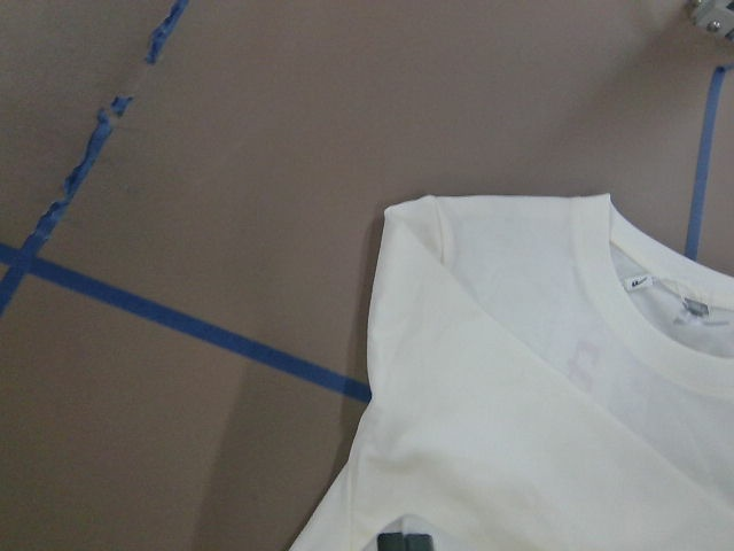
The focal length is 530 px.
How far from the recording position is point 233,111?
1.131 feet

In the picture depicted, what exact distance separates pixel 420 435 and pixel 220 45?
0.281 meters

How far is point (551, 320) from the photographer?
34.7 centimetres

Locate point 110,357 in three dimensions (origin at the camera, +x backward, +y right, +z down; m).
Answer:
(-0.289, -0.139, 0.043)

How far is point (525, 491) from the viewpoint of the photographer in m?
0.303

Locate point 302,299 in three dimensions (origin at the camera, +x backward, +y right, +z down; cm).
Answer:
(-31.9, -3.9, 1.2)

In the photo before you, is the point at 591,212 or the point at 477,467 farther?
the point at 591,212

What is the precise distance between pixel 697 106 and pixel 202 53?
0.380 meters

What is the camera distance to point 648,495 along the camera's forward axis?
0.321 meters

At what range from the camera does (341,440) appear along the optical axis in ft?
0.985

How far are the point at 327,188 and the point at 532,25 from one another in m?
0.219

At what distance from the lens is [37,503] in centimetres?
26.4

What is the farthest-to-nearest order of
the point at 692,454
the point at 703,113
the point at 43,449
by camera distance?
1. the point at 703,113
2. the point at 692,454
3. the point at 43,449

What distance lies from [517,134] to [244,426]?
27.0 centimetres

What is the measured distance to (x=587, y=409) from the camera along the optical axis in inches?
12.96

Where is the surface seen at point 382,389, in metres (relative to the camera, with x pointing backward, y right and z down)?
(-0.306, 0.009, 0.064)

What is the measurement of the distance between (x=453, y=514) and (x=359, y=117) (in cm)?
25.5

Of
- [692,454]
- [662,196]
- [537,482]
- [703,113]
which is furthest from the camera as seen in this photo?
[703,113]

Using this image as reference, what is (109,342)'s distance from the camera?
29.0 centimetres

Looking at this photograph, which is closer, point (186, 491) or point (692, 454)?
point (186, 491)

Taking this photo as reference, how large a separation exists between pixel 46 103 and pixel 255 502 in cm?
26.5

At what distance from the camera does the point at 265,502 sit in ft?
0.930

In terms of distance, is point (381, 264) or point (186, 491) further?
point (381, 264)
